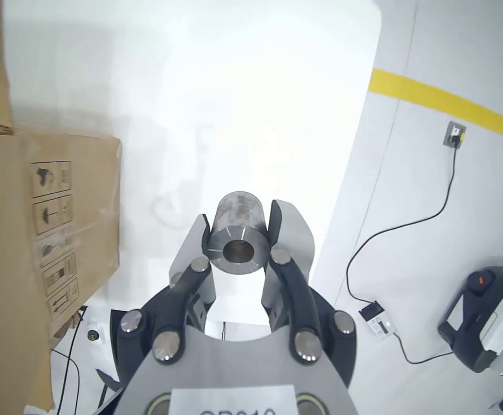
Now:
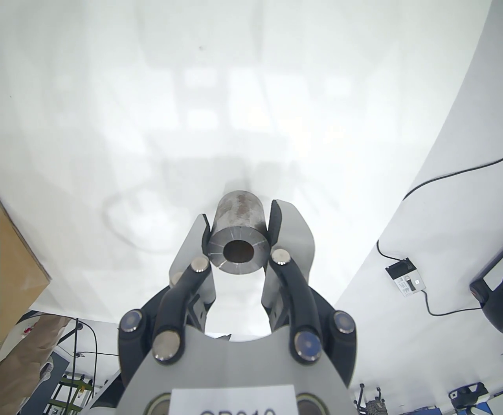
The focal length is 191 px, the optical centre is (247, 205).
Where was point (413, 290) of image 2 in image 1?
[386, 332]
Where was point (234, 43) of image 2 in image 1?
[260, 152]
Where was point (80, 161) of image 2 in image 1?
[182, 189]
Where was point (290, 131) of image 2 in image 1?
[278, 183]
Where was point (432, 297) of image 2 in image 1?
[405, 341]
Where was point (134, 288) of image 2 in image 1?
hidden
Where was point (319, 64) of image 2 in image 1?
[288, 160]
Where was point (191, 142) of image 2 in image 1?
[237, 185]
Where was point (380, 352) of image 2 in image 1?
[367, 413]
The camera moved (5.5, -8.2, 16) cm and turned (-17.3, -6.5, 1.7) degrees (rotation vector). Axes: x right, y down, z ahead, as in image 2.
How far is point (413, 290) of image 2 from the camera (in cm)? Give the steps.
In image 1: (386, 332)
Lens distortion: too large to triangulate
Estimated depth ≈ 104.3 cm
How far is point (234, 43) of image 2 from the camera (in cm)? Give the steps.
In image 1: (260, 152)
Lens distortion: too large to triangulate
Estimated depth ≈ 9.9 cm
